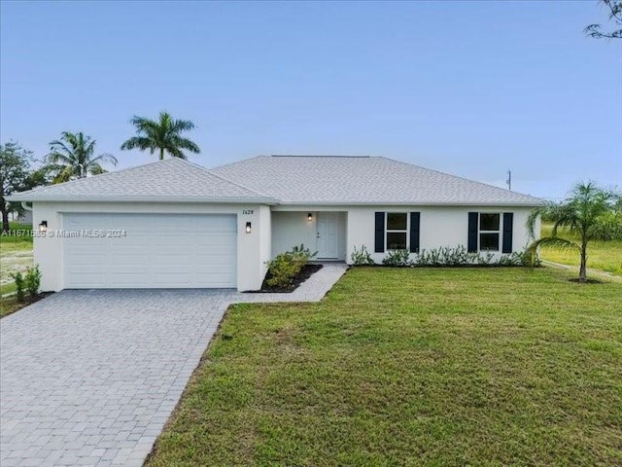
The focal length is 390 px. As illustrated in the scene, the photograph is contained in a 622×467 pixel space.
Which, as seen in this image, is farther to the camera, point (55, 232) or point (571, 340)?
point (55, 232)

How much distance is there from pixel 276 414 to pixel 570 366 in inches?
166

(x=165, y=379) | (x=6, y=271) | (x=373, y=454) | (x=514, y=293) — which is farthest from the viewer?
(x=6, y=271)

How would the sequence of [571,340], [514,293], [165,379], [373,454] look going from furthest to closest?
[514,293] → [571,340] → [165,379] → [373,454]

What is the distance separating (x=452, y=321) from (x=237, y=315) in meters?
4.47

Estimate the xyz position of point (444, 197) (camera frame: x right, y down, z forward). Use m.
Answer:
(5.50, -1.50, 16.03)

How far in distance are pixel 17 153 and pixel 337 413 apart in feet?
171

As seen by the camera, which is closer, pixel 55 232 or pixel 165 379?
pixel 165 379

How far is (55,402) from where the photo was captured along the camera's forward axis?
471cm

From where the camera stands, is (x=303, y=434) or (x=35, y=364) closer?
(x=303, y=434)

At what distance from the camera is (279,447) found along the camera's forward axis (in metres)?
3.67

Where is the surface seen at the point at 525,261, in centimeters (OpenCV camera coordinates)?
(866, 112, 1573)

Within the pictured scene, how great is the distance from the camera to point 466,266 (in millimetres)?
15906

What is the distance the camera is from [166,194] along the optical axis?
10.9 meters

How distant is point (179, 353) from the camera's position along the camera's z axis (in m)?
6.32

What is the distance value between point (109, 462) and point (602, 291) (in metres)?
12.4

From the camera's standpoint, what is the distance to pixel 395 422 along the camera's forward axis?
161 inches

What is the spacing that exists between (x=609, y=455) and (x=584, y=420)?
0.60 meters

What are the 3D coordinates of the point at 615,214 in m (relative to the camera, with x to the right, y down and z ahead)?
(9.93, -0.62, 12.70)

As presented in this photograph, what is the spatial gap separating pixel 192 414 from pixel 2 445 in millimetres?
1802

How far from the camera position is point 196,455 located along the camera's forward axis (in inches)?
140

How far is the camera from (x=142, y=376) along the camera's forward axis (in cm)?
548

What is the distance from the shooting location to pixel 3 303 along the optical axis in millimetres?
9906
